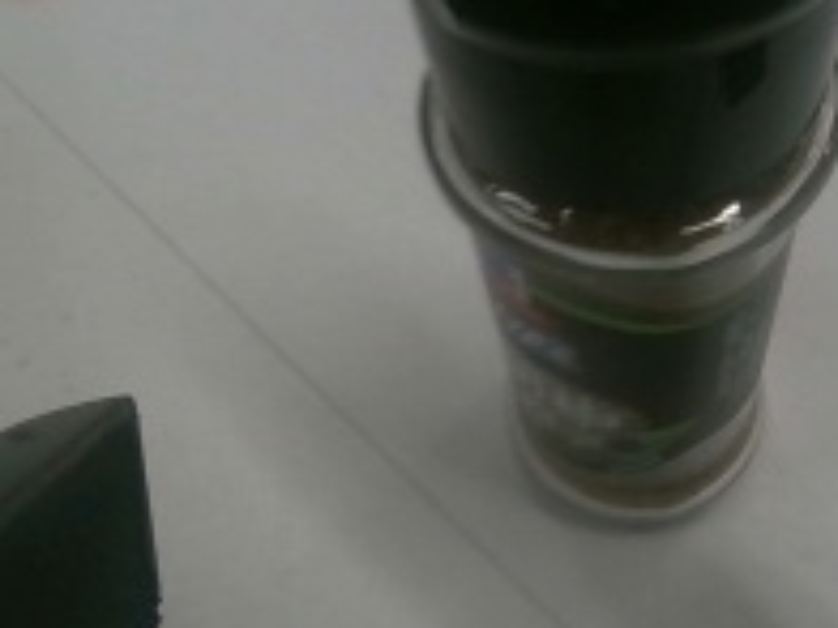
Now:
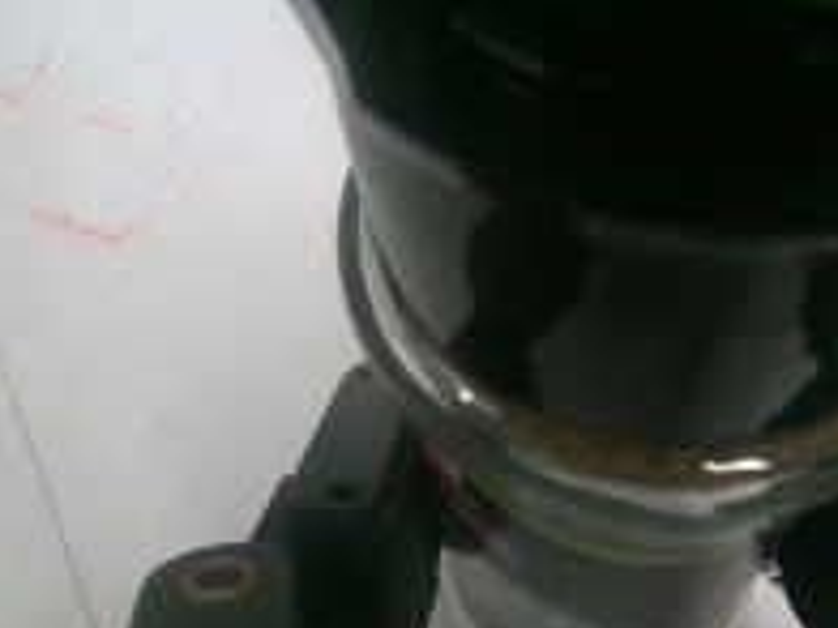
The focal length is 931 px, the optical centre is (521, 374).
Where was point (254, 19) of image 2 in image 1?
out of view
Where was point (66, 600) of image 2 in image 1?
[83, 174]
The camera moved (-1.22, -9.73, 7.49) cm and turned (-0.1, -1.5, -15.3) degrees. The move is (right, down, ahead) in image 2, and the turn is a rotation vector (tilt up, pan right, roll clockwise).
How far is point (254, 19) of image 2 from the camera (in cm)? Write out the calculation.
Same point in image 1: out of view, so can't triangulate
Estimated depth ≈ 18.2 cm
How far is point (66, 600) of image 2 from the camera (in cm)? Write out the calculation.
Same point in image 1: (83, 174)
Lens distortion: small
Corrected for the turn = (83, 174) rotated by (0.1, 1.5, 15.3) degrees = (179, 70)
Parallax in y = 70 - 600 = -530 px
Pixels from centre = 70 - 374 = -304 px
Depth = (focal length · move down - pixels from centre · move ahead) / parallax = (931 · (-9.73) - (-304) · 7.49) / (-530) = (-9058.63 - (-2276.96)) / (-530) = -6781.67 / (-530) = 12.8 cm
